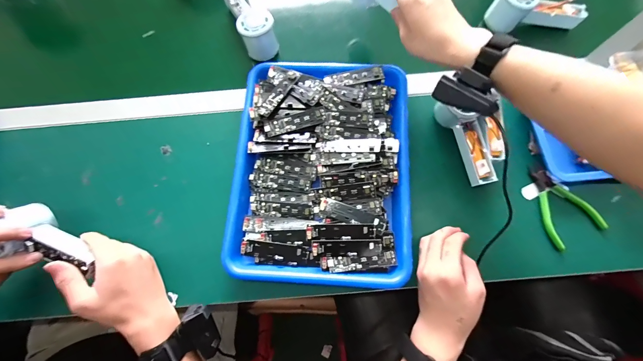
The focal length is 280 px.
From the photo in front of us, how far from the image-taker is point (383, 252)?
0.375m

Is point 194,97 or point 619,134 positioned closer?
point 619,134

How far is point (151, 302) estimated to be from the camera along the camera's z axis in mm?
357

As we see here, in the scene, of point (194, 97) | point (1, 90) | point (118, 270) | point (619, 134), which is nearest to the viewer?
point (619, 134)

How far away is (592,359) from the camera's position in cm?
39.3

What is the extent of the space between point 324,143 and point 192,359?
342 millimetres

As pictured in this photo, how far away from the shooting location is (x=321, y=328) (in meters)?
1.039

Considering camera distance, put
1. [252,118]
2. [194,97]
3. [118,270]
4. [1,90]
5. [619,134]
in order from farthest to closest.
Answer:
1. [1,90]
2. [194,97]
3. [252,118]
4. [118,270]
5. [619,134]

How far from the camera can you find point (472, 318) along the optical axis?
331 millimetres

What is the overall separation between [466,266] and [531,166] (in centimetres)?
20.1

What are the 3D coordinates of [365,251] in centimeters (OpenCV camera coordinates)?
(5.9, 9.4, 37.4)

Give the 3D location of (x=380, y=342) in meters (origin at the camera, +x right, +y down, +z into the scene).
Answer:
(0.094, 0.256, 0.442)

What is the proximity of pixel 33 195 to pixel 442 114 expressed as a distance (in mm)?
610

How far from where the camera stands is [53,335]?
1.756 feet

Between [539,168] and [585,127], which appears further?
[539,168]

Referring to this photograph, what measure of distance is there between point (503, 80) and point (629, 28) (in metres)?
0.322

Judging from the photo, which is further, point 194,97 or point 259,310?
point 259,310

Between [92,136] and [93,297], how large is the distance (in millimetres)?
269

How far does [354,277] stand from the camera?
1.227 ft

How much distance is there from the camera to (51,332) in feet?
1.758

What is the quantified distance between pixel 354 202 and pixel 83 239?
36.5 cm

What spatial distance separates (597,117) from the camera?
257mm

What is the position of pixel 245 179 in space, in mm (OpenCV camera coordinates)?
(-113, -1, 416)
